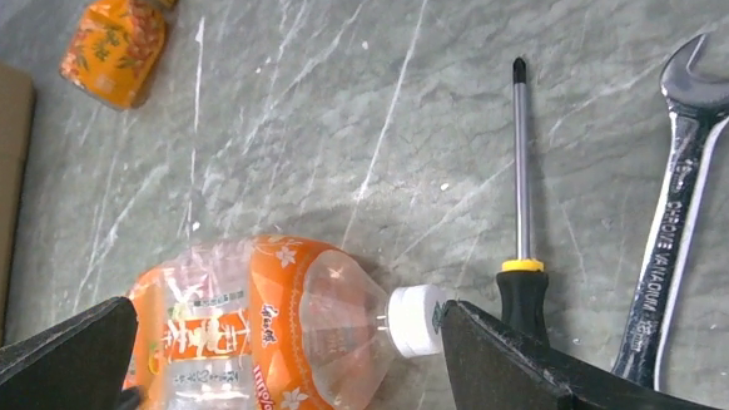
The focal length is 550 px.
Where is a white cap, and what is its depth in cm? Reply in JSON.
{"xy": [415, 321], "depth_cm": 22.4}
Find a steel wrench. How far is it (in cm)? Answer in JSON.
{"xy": [689, 194], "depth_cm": 20.2}
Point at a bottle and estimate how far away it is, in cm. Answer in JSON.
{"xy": [257, 345], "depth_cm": 24.8}
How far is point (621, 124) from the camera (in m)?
0.225
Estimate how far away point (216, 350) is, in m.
0.266
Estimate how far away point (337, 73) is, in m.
0.336
